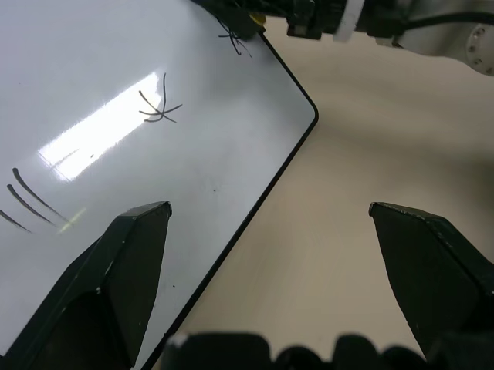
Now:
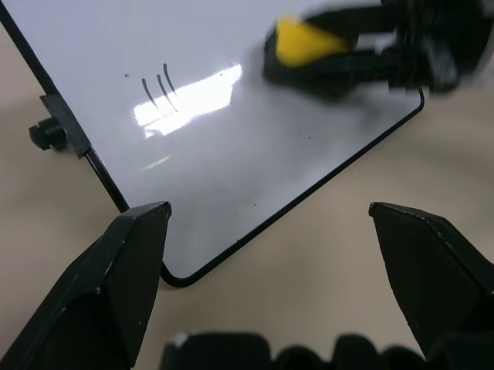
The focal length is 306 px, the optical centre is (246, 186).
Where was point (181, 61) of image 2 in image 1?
[18, 157]
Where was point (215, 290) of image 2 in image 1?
out of view
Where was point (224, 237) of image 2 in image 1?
hidden
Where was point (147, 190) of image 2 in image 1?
[16, 326]
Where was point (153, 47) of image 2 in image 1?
out of view
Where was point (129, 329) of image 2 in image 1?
on the gripper
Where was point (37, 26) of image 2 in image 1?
out of view
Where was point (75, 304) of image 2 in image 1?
on the gripper
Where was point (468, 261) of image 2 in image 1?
on the gripper
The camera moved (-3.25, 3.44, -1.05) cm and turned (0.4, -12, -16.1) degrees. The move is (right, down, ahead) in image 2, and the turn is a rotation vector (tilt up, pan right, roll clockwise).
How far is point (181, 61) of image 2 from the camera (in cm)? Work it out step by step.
Match in image 1: (18, 157)
Lens distortion: small
With the camera's turn undone = (18, 157) rotated by (-0.4, 12, 16.1) degrees = (119, 116)
Shift in x = 119 - 181 = -62 px
Pixels from centre = 119 - 246 = -127 px
Depth = (focal length * move right - pixels from centre * move ahead) / shift = (306 * (-3.25) - (-127) * (-1.05)) / (-62) = (-994.5 - 133.35) / (-62) = -1127.85 / (-62) = 18.2 cm
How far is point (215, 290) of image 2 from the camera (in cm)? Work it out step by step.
Match in image 1: out of view, so can't triangulate
Estimated depth ~ 17.2 cm
